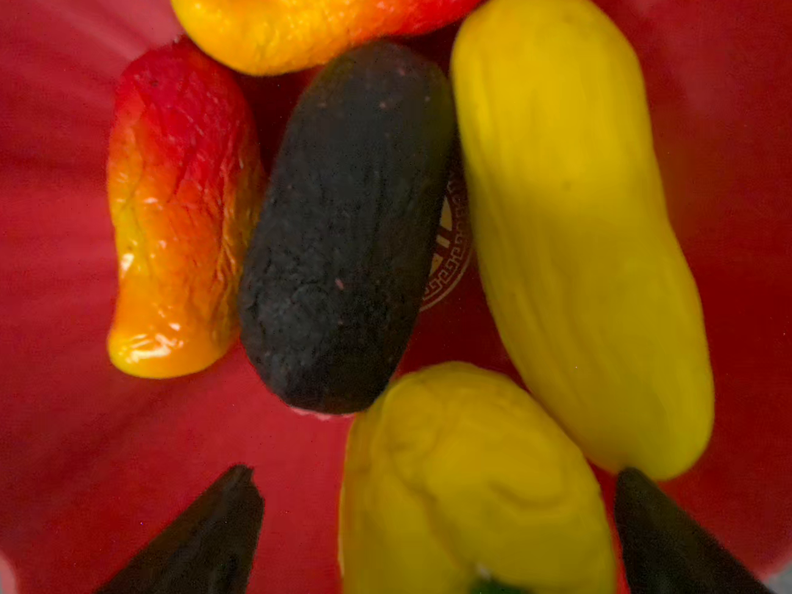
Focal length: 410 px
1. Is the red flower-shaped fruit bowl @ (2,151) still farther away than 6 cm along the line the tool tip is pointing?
no
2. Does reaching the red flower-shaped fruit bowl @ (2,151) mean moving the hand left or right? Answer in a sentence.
The lateral correction needed for the red flower-shaped fruit bowl @ (2,151) is to the left.
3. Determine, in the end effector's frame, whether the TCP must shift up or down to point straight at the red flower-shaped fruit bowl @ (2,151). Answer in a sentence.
In the gripper frame, the vertical direction toward the red flower-shaped fruit bowl @ (2,151) is up.
